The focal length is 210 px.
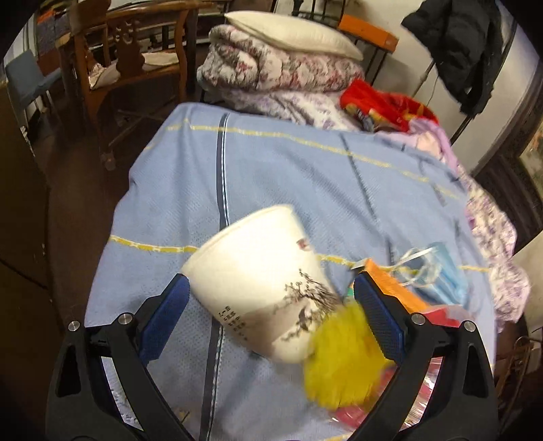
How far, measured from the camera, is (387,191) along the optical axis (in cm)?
22.7

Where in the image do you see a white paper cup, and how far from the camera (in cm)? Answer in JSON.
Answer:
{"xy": [261, 282], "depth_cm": 10.5}

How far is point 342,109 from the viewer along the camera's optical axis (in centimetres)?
76.3

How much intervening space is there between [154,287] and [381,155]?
0.32 m

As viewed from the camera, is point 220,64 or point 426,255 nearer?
point 426,255

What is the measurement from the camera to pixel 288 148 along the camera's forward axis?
22.8cm

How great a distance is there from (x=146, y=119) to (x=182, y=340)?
1.26 metres

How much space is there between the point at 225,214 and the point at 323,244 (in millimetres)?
85

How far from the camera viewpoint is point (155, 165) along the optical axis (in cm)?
18.6

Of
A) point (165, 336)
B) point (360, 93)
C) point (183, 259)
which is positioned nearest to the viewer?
point (165, 336)

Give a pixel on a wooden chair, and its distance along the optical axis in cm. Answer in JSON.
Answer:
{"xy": [128, 64], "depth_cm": 43.4}

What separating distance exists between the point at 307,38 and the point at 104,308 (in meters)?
0.99

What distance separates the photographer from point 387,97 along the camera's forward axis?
2.442 ft

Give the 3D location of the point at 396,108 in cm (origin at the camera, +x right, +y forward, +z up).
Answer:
(55.7, 72.4, 48.6)

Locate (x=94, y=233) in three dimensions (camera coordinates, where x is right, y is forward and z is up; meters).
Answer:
(-0.692, 0.596, -0.065)

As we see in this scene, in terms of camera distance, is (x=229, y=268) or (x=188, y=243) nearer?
(x=229, y=268)

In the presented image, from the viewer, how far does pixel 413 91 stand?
93.6 centimetres

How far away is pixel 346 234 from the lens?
0.18m

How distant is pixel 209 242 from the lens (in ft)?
0.35

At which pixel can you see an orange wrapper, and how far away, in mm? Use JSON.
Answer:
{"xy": [390, 285], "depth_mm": 139}

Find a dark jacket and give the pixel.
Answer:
(458, 43)

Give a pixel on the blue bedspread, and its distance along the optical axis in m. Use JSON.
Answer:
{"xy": [278, 169], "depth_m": 0.208}

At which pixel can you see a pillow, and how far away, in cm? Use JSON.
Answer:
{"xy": [292, 37], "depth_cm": 58.2}
